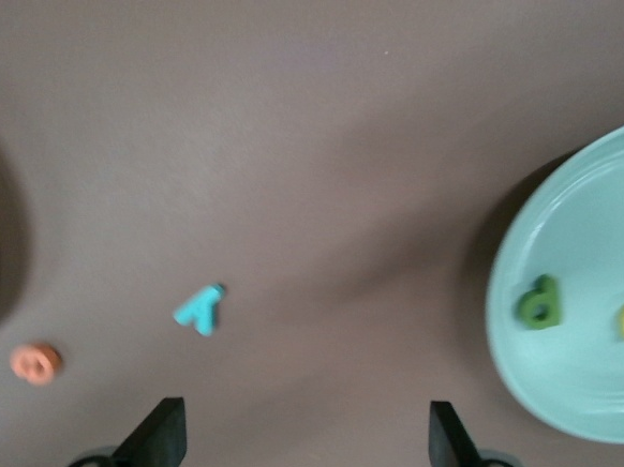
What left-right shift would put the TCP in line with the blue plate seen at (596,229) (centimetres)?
Right 16.3cm.

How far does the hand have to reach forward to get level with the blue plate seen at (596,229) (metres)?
~0.084m.

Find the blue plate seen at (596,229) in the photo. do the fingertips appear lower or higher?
Lower.

